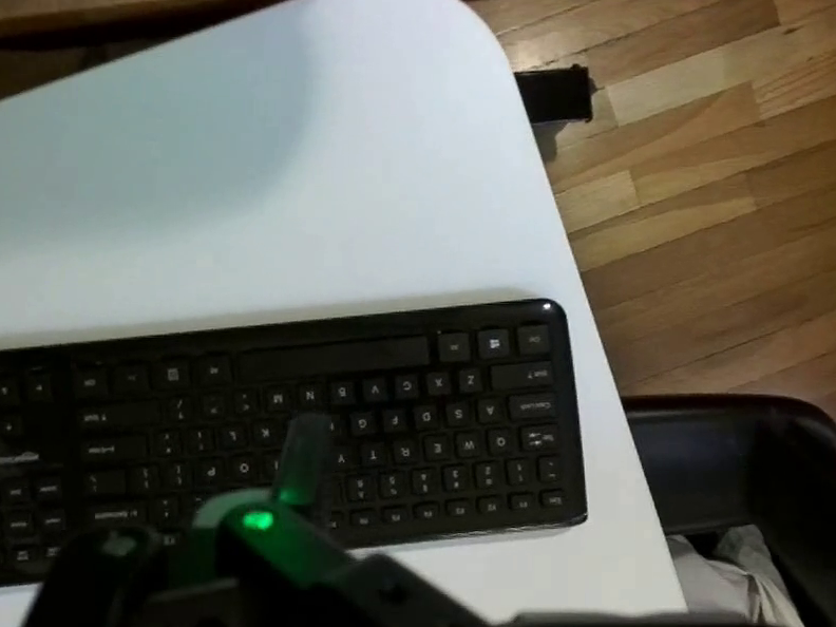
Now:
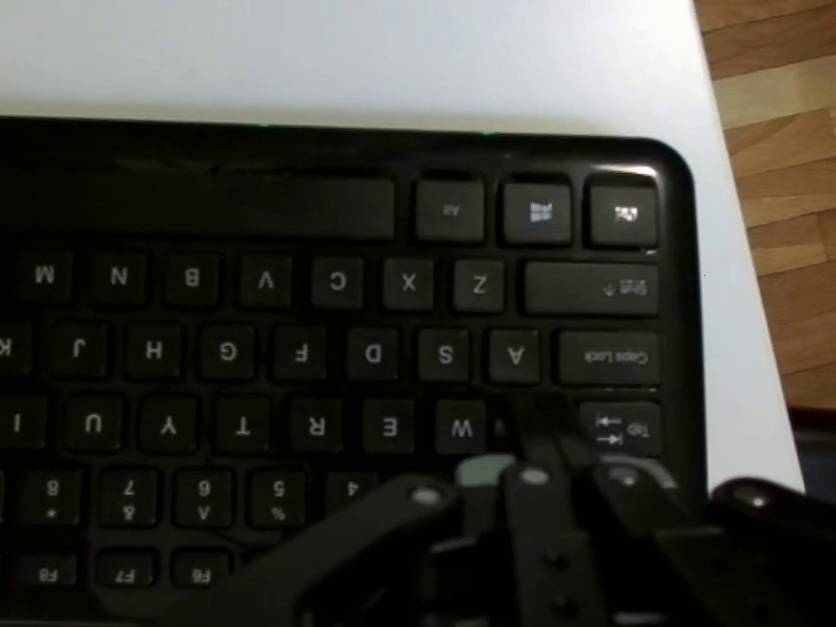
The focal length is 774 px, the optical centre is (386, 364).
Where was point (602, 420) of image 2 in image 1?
[531, 435]
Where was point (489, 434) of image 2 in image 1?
[480, 447]
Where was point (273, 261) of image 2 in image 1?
[377, 380]
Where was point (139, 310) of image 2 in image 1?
[321, 410]
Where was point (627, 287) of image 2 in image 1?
[538, 373]
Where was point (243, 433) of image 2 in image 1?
[373, 458]
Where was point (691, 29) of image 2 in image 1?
[562, 235]
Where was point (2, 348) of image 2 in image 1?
[265, 433]
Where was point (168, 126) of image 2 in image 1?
[320, 322]
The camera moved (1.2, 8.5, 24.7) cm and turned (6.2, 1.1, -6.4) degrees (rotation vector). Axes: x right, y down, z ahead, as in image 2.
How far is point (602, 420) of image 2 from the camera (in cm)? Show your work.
Same point in image 1: (531, 435)
Lens distortion: small
Without the rotation = (531, 435) rotated by (-6.2, -1.1, 6.4) degrees = (504, 535)
Shift in y = 535 − 420 = 115 px
Pixels from centre = 535 − 364 = 171 px
Depth = (focal length × move down − pixels from centre × move ahead) / shift = (774 × 8.5 − 171 × 24.7) / 115 = (6579 − 4223.7) / 115 = 2355.3 / 115 = 20.5 cm
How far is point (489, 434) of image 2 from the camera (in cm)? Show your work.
Same point in image 1: (480, 447)
Lens distortion: small
Without the rotation = (480, 447) rotated by (-6.2, -1.1, 6.4) degrees = (452, 542)
Shift in y = 542 − 434 = 108 px
Pixels from centre = 542 − 364 = 178 px
Depth = (focal length × move down − pixels from centre × move ahead) / shift = (774 × 8.5 − 178 × 24.7) / 108 = (6579 − 4396.6) / 108 = 2182.4 / 108 = 20.2 cm
